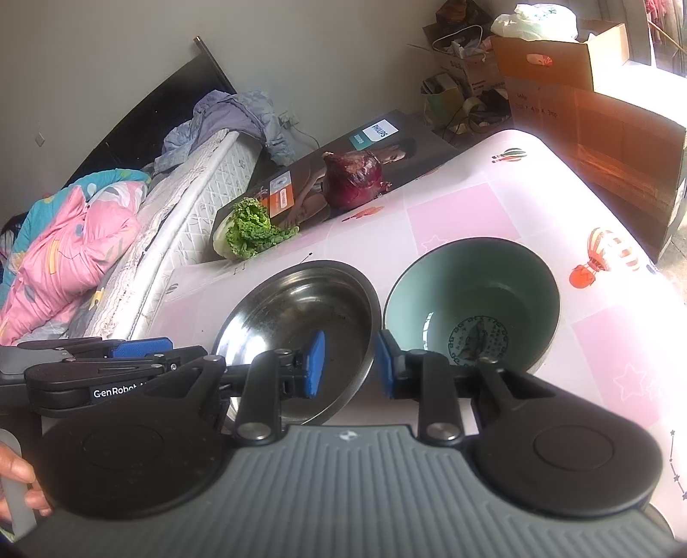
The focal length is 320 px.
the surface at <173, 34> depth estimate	1210 millimetres
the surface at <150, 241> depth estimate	678 millimetres
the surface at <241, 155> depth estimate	1325 millimetres
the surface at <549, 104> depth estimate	649 millimetres
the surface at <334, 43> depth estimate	1370 millimetres
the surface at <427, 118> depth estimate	1486 millimetres
